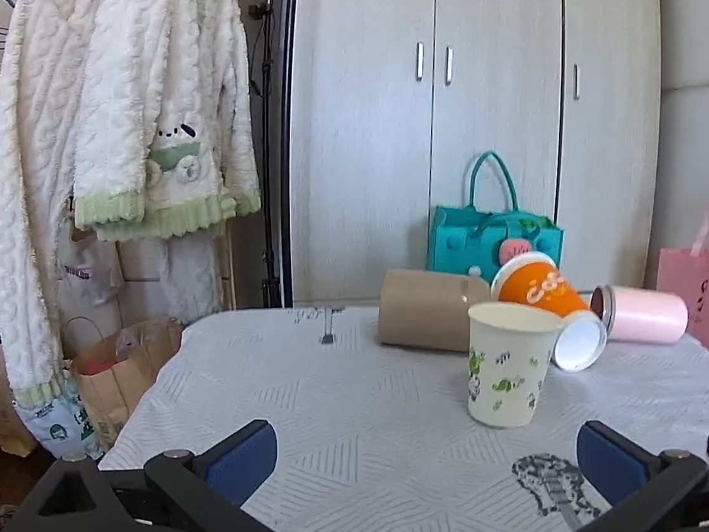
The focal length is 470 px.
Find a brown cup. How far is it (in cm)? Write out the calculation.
Position in the image: (424, 308)
Opposite edges: (429, 348), (437, 273)
Size in the image = √((437 − 429)² + (348 − 273)²) = 75 px
Actual size ≈ 7.4 cm
Depth = focal length × actual size ÷ size in the image = 470 × 7.4 ÷ 75 = 46.4 cm
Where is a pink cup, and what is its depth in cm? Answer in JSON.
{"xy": [648, 316], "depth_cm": 50.2}
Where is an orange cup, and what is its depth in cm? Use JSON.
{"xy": [529, 279], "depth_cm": 49.7}
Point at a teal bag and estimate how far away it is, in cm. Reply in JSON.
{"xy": [466, 237], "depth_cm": 99.7}
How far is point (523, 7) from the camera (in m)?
1.031
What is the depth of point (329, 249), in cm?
114.7
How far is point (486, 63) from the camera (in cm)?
107.0
